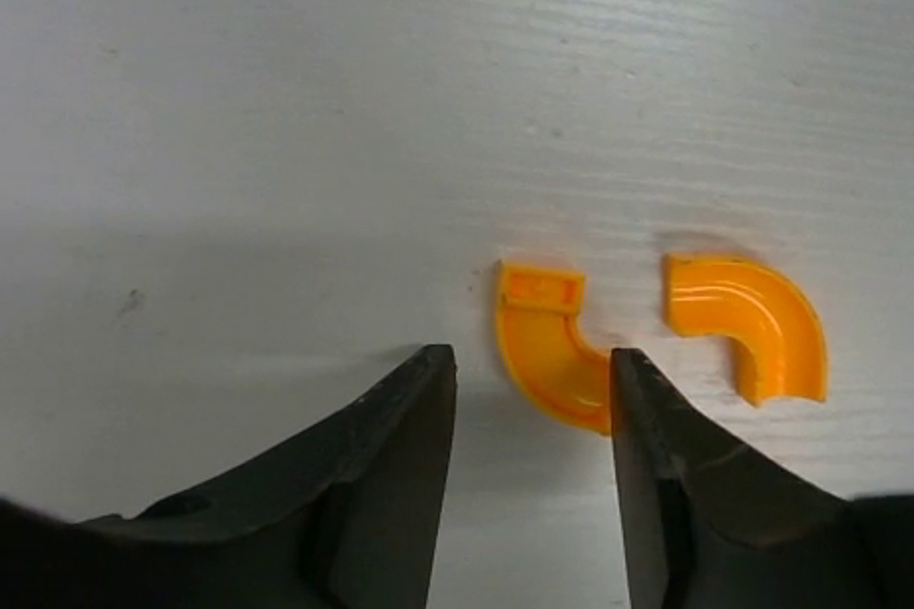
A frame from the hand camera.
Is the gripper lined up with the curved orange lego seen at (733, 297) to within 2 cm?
no
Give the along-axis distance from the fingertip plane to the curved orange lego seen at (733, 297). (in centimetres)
around 1.5 cm
